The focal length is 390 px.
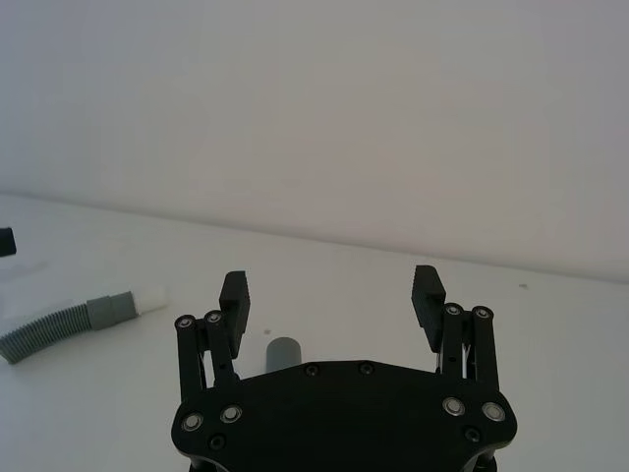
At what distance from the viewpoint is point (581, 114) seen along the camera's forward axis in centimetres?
39.9

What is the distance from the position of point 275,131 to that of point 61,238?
321 mm

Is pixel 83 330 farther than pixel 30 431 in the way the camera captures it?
Yes

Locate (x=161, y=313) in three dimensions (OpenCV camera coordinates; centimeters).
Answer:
(-15.8, 7.9, 39.4)

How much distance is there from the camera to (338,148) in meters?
0.475

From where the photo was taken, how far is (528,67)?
0.387 meters

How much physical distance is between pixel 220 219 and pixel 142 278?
157 mm

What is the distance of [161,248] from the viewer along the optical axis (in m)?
0.502

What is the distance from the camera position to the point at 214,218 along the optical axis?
1.889 ft

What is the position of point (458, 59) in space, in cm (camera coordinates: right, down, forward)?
(14.7, -18.3, 39.7)

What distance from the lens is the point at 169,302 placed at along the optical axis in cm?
41.1

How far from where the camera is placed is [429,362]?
35.0 centimetres

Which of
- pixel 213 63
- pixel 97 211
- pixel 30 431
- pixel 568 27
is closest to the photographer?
pixel 30 431

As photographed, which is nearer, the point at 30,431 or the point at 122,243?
the point at 30,431

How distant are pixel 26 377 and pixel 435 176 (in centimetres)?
45.6

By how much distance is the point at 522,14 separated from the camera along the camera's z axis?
367 millimetres

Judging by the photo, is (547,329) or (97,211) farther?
(97,211)

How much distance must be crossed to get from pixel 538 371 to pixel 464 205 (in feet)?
0.677

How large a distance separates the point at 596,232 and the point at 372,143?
28.8cm

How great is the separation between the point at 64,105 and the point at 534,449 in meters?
0.669

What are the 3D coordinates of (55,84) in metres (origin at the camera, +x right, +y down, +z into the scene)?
(-0.356, -0.208, 0.522)

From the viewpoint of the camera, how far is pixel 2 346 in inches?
13.05

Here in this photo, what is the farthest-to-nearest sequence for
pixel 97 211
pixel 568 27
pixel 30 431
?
pixel 97 211, pixel 568 27, pixel 30 431
